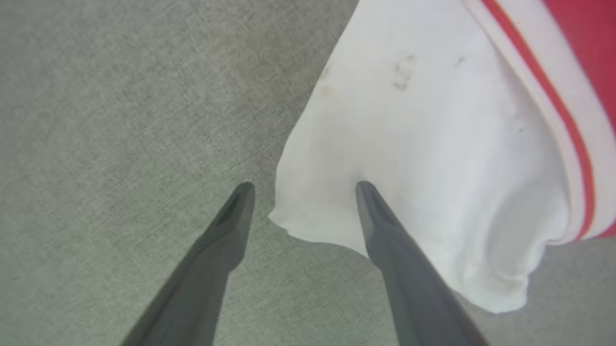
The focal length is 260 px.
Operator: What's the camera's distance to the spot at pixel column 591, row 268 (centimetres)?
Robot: 13 cm.
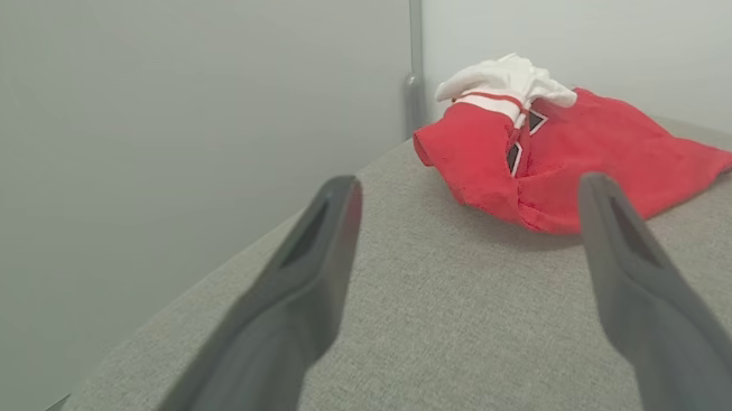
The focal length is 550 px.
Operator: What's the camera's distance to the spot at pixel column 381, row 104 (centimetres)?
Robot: 89 cm.
